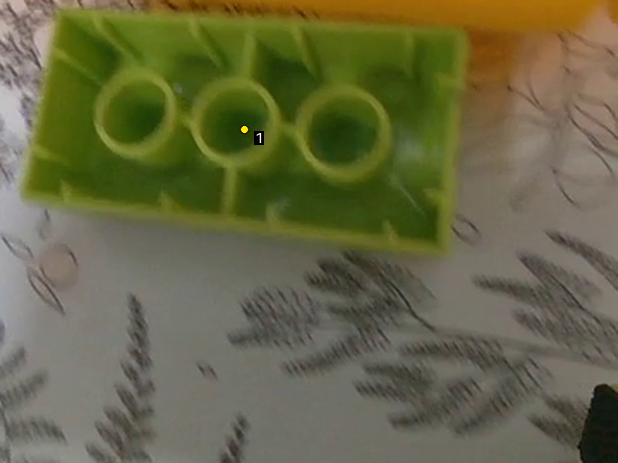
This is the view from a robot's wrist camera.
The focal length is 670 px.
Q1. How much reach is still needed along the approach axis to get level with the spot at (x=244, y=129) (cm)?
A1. 2.9 centimetres

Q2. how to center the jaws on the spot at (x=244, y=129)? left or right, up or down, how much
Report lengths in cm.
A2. left 0.2 centimetres, up 3.2 centimetres

